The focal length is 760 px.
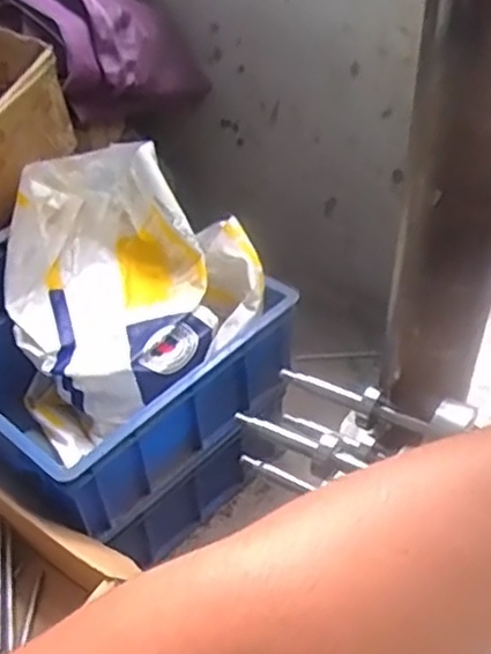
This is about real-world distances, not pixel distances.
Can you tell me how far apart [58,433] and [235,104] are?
668 mm

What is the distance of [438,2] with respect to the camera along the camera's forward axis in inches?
15.25

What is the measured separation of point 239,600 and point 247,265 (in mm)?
783

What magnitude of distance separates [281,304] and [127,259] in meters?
0.236

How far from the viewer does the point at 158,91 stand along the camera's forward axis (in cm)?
125.6

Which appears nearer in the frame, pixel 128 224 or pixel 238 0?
pixel 128 224

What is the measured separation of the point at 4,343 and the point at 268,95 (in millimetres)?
603

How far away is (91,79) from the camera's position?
3.614 feet

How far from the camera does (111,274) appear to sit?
1.096 meters

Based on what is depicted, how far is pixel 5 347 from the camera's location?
1018 millimetres

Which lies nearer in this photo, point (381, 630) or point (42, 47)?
point (381, 630)

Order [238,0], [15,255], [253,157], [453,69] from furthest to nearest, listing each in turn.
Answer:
1. [253,157]
2. [238,0]
3. [15,255]
4. [453,69]

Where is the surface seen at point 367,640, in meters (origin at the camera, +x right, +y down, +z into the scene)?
(0.036, 0.091, 0.215)

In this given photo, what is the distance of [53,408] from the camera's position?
1.025m

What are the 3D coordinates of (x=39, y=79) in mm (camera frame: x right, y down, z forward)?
(-251, -299, 958)

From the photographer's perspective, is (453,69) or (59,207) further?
(59,207)

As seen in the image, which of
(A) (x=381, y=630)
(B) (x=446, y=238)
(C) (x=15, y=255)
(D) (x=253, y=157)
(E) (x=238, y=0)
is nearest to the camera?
(A) (x=381, y=630)

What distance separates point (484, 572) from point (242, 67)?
1157 mm

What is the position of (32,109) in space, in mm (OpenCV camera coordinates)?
(-264, -267, 969)

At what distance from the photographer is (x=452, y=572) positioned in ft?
0.768

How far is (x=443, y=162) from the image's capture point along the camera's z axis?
424 millimetres

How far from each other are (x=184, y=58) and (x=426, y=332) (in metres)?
0.913

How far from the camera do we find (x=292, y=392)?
1.092 metres
